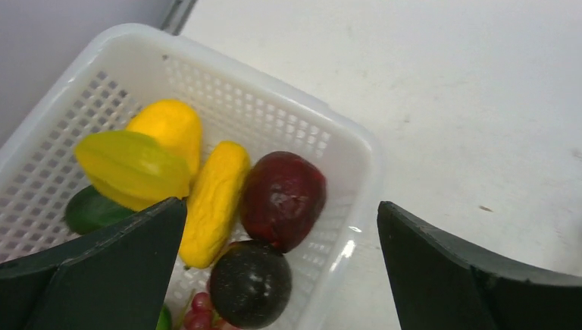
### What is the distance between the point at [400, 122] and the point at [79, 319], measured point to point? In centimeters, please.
approx 35.3 centimeters

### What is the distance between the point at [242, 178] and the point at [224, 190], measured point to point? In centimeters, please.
approx 2.1 centimeters

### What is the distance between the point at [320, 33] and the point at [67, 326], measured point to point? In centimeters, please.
approx 39.7 centimeters

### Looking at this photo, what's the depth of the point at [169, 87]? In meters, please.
Looks like 0.310 meters.

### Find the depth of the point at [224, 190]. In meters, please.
0.290 meters, roughly.

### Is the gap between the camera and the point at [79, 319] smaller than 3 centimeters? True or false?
false

